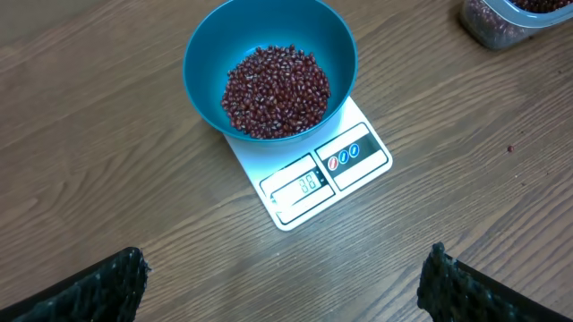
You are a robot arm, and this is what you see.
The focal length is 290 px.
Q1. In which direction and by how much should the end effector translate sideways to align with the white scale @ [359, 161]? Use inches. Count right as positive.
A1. +3.2

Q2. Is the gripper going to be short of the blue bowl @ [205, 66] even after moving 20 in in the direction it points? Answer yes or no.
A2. no

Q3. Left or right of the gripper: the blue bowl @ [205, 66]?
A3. left

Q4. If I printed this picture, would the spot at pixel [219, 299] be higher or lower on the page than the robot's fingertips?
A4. lower

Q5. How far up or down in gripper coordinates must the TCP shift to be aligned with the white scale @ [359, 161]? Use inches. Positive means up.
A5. -2.9

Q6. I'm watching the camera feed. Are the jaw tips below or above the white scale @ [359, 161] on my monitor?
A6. below

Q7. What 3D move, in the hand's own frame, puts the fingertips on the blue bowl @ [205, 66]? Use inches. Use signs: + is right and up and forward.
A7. -3.4, +1.1, +9.9

